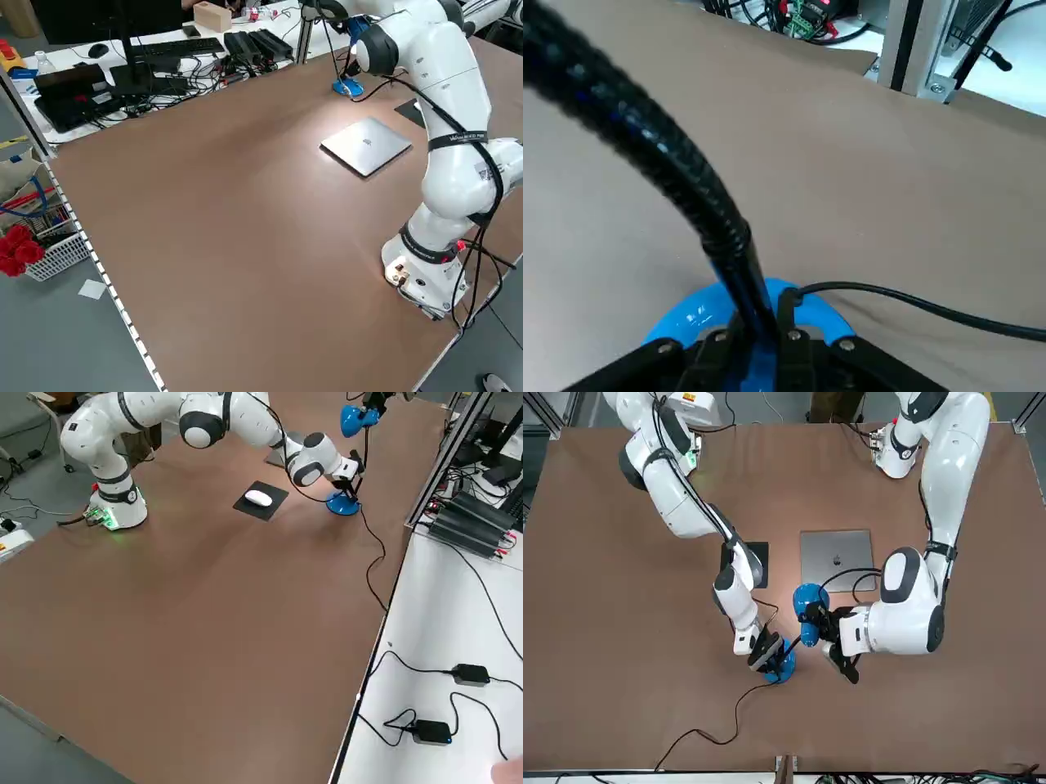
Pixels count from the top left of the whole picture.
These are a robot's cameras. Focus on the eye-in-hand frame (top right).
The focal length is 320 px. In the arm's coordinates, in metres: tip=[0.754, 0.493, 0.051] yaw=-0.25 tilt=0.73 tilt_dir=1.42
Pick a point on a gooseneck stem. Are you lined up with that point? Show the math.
Gooseneck stem: at (662, 147)
Where the gripper would land if it went straight down: (768, 308)
Error right in the image ≈ 0.001 m
Error up in the image ≈ -0.007 m, ignoring height (the point only appears above the landing spot because of the viewpoint)
Image right, in the arm's axes = (cos(yaw), sin(yaw)) = (cos(-0.25), sin(-0.25)) = (0.969, -0.247)
Image up, in the arm's axes = (-sin(yaw), cos(yaw)) = (0.247, 0.969)
Move = error right × image right + error up × image up = 0.001 × (0.969, -0.247) + (-0.007) × (0.247, 0.969) = (-0.001, -0.007) m
Target = tip + move = (0.754, 0.493) + (-0.001, -0.007) = (0.753, 0.486) m
Length of the move = √((-0.001)² + (-0.007)²) = 0.007 m
Lined up (within 0.02 m)? 0.007 < 0.02, so yes
